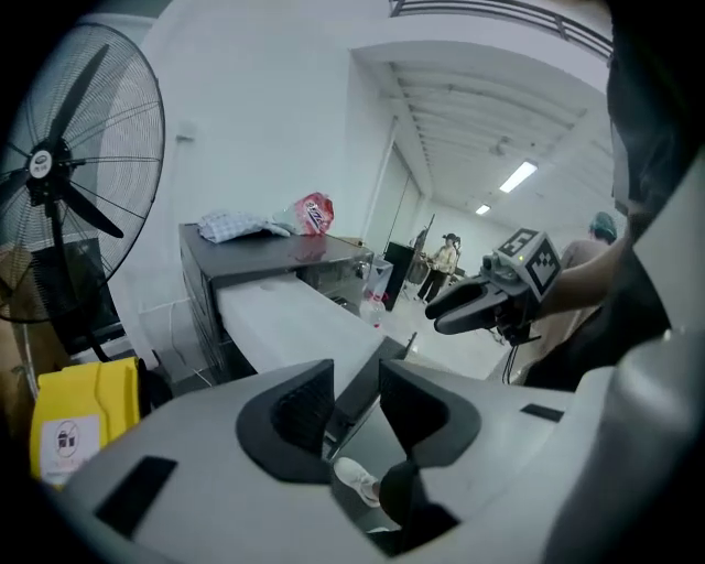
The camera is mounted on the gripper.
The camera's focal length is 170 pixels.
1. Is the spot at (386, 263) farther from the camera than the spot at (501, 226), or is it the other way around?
The spot at (501, 226).
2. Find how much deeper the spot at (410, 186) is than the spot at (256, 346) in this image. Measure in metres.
About 3.35 meters.
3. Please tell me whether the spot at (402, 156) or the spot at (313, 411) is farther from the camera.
The spot at (402, 156).
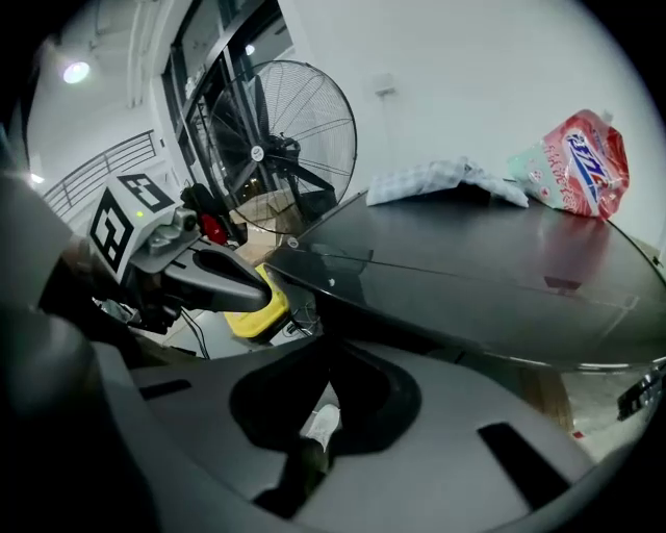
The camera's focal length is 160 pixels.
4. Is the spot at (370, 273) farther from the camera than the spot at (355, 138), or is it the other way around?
The spot at (355, 138).
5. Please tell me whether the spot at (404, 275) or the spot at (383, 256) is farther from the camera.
The spot at (383, 256).
